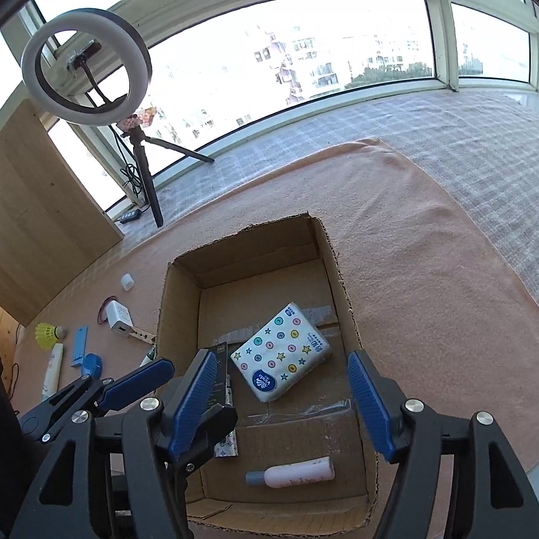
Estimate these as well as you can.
<question>For a robot that picked up the open cardboard box located at [180, 307], which way would it carry it to reach the white tissue pack, left or right in the frame?</question>
<answer>Right.</answer>
<question>The pink bottle doesn't move. Which way, right or left, does the open cardboard box located at [180, 307] need to travel in the image to reach it?</question>
<answer>Right.</answer>
<question>Is the white tissue pack narrow enough to be grasped by fingers that can open only to 40 mm? True or false?</question>
<answer>False.</answer>
<question>Does the pink bottle need to move down or up in the image so that it reaches the white tissue pack?</question>
<answer>Up.</answer>
<question>To reach where the open cardboard box located at [180, 307] sits, must the pink bottle move closer to the camera or farther from the camera?</question>
<answer>Farther.</answer>
<question>Which way, up or down in the image, would the open cardboard box located at [180, 307] have to slide to end up at the pink bottle?</question>
<answer>Down.</answer>
